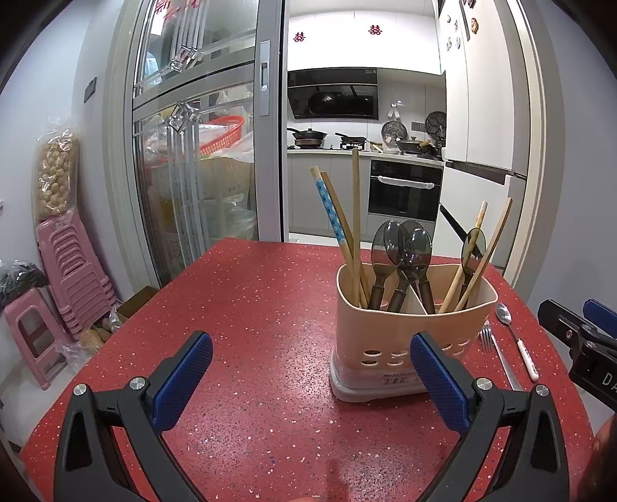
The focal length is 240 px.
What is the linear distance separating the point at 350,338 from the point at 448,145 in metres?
1.40

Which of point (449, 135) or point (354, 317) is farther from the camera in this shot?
point (449, 135)

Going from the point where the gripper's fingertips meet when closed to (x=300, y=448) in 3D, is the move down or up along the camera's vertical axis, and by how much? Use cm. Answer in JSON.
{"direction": "down", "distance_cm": 14.4}

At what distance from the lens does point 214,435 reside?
0.608ft

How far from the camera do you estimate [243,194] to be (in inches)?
29.02

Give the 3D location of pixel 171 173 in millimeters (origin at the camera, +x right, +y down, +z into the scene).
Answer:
(-486, -314, 679)

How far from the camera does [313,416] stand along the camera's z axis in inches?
8.50

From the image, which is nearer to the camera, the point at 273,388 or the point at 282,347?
the point at 273,388

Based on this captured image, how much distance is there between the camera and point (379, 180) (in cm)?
183.0

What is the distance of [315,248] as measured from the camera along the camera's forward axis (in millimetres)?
611

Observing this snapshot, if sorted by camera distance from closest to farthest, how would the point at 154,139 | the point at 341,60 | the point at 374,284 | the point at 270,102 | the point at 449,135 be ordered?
the point at 374,284
the point at 270,102
the point at 154,139
the point at 449,135
the point at 341,60

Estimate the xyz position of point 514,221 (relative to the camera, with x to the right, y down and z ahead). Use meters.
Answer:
(0.572, -0.119, 0.481)

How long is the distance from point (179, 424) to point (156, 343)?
5.86 inches

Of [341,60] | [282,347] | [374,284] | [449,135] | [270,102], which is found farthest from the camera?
[341,60]

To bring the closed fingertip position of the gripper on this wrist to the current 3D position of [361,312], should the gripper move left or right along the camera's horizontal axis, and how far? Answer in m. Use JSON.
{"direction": "right", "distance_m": 0.037}

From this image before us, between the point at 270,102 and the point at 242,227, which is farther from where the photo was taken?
the point at 242,227

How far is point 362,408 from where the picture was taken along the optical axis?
222 mm

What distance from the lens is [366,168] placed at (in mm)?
1820

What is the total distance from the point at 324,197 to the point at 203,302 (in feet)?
0.98

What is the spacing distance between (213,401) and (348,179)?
195.1 cm

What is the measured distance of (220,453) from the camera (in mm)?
167

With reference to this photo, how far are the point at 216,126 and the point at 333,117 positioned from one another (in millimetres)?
1935

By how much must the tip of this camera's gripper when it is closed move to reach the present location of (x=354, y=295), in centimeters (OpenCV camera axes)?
(4.1, -0.5, 9.0)

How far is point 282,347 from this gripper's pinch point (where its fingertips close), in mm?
197

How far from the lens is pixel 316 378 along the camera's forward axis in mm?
262

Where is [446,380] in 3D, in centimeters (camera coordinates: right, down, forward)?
(5.1, 4.4, 7.1)

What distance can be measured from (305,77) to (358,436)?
104.03 inches
